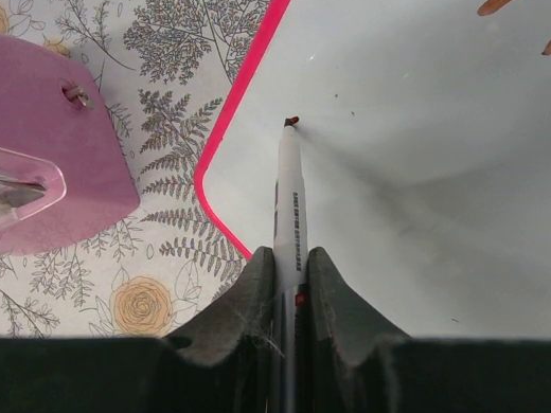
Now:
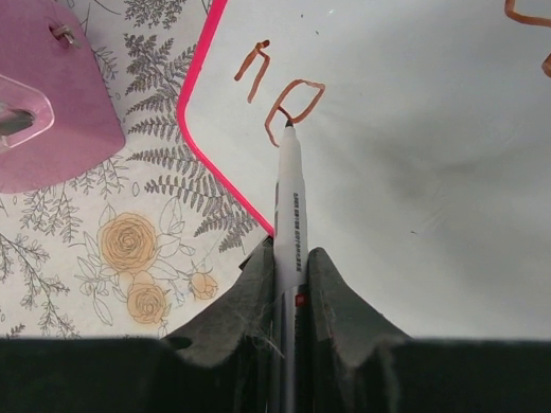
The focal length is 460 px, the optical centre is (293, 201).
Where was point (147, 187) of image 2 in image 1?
[162, 250]
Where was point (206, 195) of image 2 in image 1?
[223, 258]
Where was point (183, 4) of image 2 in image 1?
[200, 59]
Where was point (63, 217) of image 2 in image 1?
[74, 280]
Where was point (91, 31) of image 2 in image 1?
[105, 87]
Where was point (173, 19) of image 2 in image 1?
[189, 75]
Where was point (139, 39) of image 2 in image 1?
[154, 95]
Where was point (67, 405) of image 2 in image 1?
on the gripper
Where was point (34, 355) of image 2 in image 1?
on the gripper
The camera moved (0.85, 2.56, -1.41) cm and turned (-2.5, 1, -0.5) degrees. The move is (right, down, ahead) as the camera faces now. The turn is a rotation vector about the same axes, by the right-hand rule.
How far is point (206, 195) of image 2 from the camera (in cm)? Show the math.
Same point in image 1: (223, 258)
Lens distortion: small
Without the rotation = (223, 258) rotated by (2.5, -1, 0.5) degrees = (215, 237)
Parallax in y = 237 - 195 = 42 px
Pixels from centre = 237 - 201 = 36 px
Depth = (focal length · move down - pixels from centre · move ahead) / parallax = (460 · 2.56 - 36 · (-1.41)) / 42 = (1177.6 - (-50.76)) / 42 = 1228.36 / 42 = 29.2 cm
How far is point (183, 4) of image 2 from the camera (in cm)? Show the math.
Same point in image 1: (200, 59)
Lens distortion: small
Without the rotation = (200, 59) rotated by (2.5, -1, 0.5) degrees = (192, 35)
Parallax in y = 35 - 4 = 31 px
Pixels from centre = 35 - 201 = -166 px
Depth = (focal length · move down - pixels from centre · move ahead) / parallax = (460 · 2.56 - (-166) · (-1.41)) / 31 = (1177.6 - 234.06) / 31 = 943.54 / 31 = 30.4 cm
